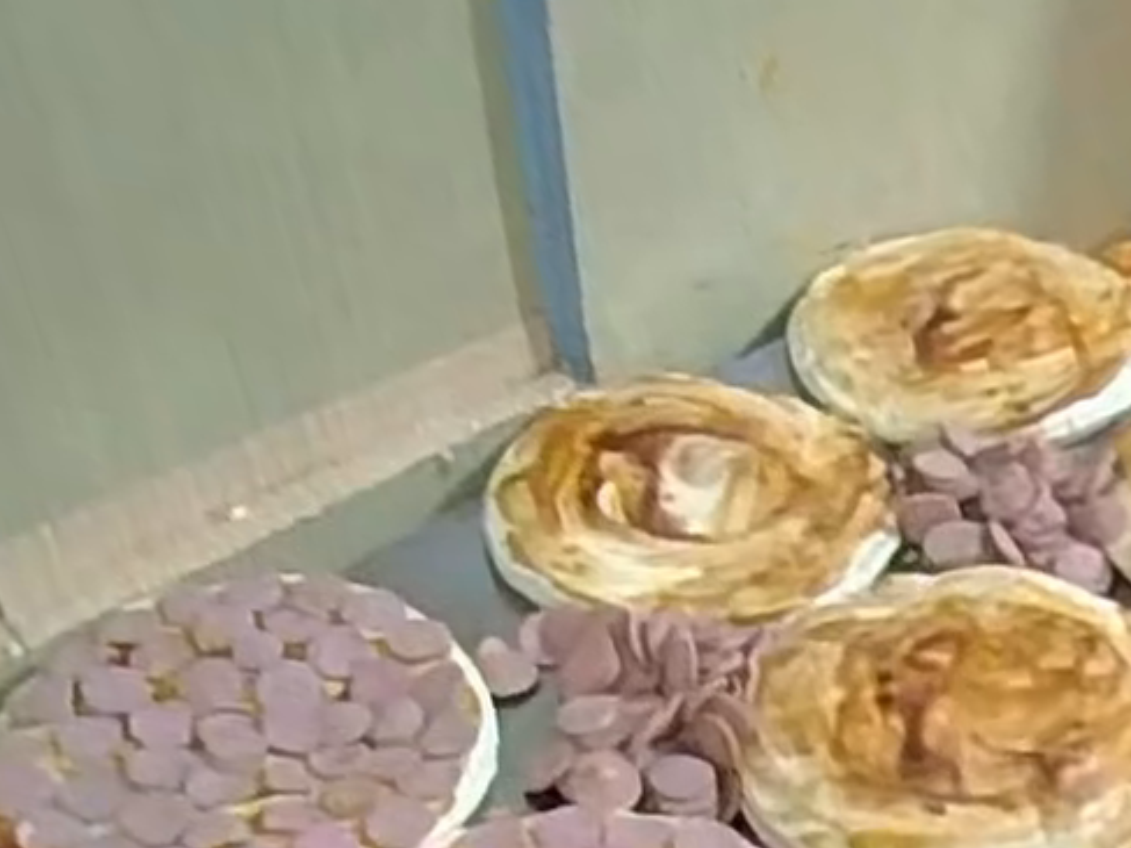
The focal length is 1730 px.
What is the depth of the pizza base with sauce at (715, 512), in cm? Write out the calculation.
Edges: (483, 496), (898, 532)
Real size: about 20.3 cm
Apparent size = sqrt((898 - 483)^2 + (532 - 496)^2) = 417 px
Distance from the camera = focal length * real size / apparent size = 1730 * 20.3 / 417 = 84.2 cm
